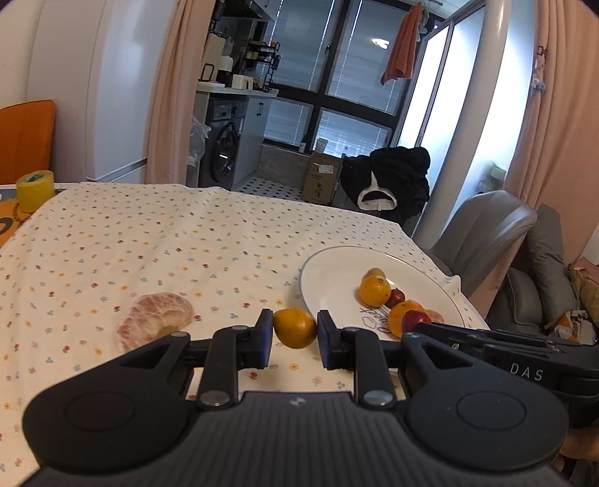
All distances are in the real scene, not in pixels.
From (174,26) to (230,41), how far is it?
1656mm

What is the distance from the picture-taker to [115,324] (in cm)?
21.5

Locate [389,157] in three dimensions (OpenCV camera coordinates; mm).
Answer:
(432, -439, 1210)

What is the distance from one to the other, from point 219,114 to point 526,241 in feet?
6.18

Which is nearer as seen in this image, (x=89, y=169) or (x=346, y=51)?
(x=89, y=169)

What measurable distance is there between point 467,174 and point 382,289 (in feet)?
3.69

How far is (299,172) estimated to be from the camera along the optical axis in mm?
2739

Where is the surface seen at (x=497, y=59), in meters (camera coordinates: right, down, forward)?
(0.921, -0.880, 0.791)

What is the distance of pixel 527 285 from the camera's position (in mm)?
999

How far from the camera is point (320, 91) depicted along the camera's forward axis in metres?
2.42

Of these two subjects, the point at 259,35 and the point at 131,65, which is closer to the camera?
the point at 131,65

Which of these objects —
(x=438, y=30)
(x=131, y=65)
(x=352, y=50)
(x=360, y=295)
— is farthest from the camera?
(x=352, y=50)

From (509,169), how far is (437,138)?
24.06 inches

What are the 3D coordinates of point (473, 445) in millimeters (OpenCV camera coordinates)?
(36, 40, 38)

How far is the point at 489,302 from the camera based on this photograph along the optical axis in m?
1.13

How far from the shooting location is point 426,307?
1.097 ft

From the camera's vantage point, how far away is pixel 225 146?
1.80 meters

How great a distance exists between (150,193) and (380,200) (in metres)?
1.00

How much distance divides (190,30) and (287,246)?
1106mm

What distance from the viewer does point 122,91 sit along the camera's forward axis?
72.2 centimetres

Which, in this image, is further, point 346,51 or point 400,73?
point 346,51

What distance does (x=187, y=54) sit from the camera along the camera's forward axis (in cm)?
90.4

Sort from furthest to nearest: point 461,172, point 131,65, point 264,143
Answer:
1. point 264,143
2. point 461,172
3. point 131,65
